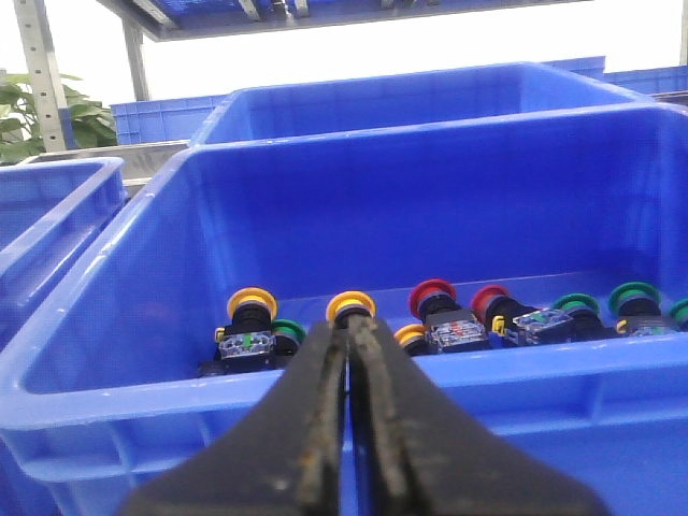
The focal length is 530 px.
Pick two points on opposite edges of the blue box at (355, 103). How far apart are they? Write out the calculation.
True span ≈ 43.7 cm
Endpoints: (210, 116), (603, 83)
Span in pixels = sqrt((603 - 210)^2 + (116 - 83)^2) = 394 px
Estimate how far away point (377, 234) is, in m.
0.49
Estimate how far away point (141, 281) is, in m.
0.32
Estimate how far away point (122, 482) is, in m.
0.18
